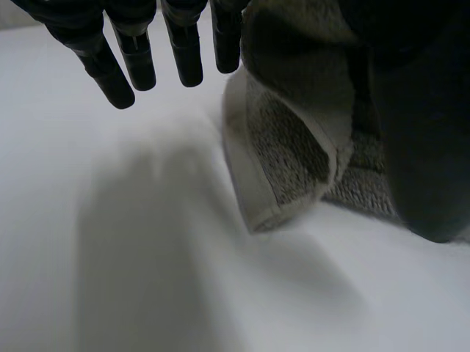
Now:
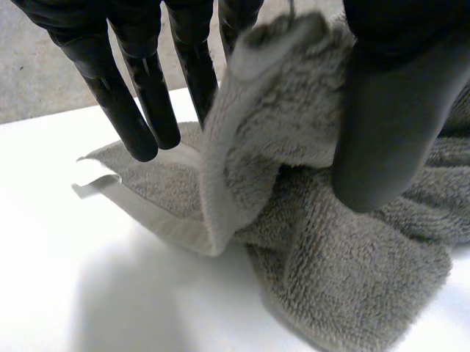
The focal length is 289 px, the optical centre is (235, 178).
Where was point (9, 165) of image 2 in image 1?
[47, 72]
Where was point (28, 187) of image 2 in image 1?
[70, 96]
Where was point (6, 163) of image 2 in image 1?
[44, 70]
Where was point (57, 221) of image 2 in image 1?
[105, 133]
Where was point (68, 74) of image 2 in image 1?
out of view
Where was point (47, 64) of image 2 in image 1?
out of view
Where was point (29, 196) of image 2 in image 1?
[73, 106]
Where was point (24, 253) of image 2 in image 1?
[77, 161]
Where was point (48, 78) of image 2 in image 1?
out of view
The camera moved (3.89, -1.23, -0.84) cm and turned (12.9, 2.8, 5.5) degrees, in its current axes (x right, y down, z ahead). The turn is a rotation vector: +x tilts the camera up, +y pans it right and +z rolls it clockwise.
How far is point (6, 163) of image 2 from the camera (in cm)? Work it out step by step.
Match in image 1: (44, 70)
Lens distortion: small
Corrected for the turn = (44, 70) rotated by (-12.9, -2.8, -5.5) degrees = (27, 156)
Parallax in x = 27 − 6 = 21 px
Pixels from centre = 27 − 235 = -208 px
Depth = (focal length × move right − pixels from centre × move ahead) / parallax = (289 × 3.89 − (-208) × (-0.84)) / 21 = (1124.21 − 174.72) / 21 = 949.49 / 21 = 45.2 cm
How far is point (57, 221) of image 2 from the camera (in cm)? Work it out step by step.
Match in image 1: (105, 133)
Lens distortion: small
Corrected for the turn = (105, 133) rotated by (-12.9, -2.8, -5.5) degrees = (88, 212)
Parallax in x = 88 − 57 = 31 px
Pixels from centre = 88 − 235 = -147 px
Depth = (focal length × move right − pixels from centre × move ahead) / parallax = (289 × 3.89 − (-147) × (-0.84)) / 31 = (1124.21 − 123.48) / 31 = 1000.73 / 31 = 32.3 cm
